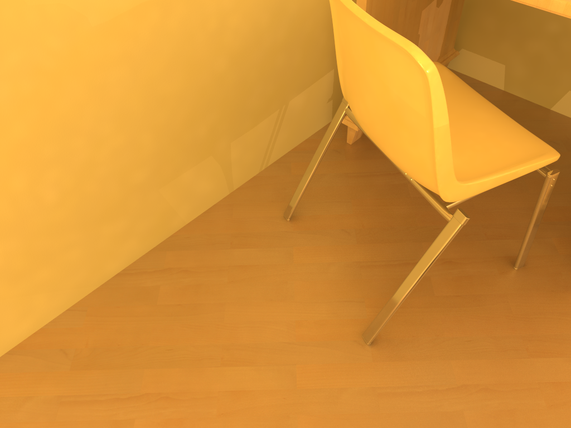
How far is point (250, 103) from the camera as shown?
156cm

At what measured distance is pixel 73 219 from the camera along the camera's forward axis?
1284mm

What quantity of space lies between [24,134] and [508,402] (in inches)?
50.5

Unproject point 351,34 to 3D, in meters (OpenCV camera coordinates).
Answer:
(0.14, -0.38, 1.03)

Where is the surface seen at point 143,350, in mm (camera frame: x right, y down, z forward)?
(-385, 370, 1336)

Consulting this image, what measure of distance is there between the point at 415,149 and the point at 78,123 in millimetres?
767

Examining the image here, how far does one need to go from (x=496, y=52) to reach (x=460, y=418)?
1.45 metres

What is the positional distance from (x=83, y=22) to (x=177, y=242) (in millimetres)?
739

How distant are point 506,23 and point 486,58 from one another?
166 mm

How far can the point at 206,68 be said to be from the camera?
53.2 inches

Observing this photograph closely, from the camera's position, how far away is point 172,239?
1593mm

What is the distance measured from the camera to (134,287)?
147 cm

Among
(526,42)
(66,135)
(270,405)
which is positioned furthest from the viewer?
(526,42)

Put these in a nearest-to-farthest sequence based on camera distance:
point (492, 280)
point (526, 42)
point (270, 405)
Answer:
1. point (270, 405)
2. point (492, 280)
3. point (526, 42)

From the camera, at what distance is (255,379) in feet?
4.17

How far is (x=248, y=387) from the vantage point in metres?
1.26

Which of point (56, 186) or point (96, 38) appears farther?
point (56, 186)

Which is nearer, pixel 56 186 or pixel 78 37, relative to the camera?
pixel 78 37

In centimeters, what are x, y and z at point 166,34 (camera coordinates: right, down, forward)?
(-29, -44, 120)

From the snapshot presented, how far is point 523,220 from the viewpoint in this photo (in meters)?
1.58

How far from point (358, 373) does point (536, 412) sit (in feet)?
1.41

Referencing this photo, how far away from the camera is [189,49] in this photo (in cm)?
128

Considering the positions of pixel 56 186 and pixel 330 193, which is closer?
pixel 56 186
